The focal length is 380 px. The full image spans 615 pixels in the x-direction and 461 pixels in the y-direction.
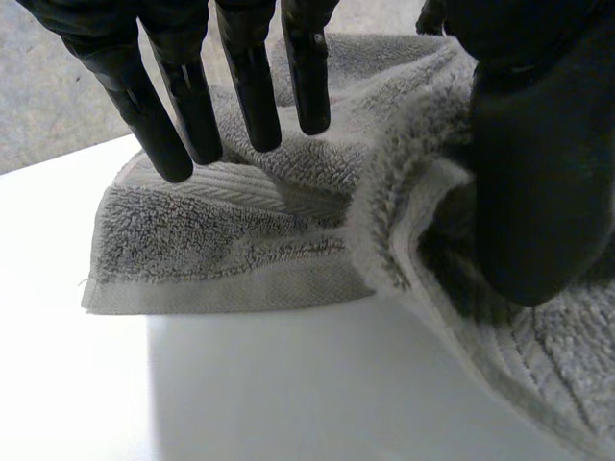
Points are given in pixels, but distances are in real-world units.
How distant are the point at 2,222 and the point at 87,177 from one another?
0.376 feet

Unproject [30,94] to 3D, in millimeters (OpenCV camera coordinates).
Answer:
(-416, -209, 560)

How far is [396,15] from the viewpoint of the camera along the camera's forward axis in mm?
751

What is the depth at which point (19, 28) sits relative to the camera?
0.527 meters

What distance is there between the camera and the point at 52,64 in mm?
557

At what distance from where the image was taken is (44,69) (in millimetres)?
555

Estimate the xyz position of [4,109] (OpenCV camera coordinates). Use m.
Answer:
(-0.450, -0.185, 0.553)

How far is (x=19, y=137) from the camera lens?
1.884 feet

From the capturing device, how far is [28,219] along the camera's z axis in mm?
455

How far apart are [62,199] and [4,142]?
7.56 inches

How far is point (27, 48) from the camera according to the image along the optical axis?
538 millimetres

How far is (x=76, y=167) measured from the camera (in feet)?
1.838

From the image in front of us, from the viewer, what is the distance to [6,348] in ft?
0.962

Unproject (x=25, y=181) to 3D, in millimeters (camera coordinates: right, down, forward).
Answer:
(-415, -77, 548)
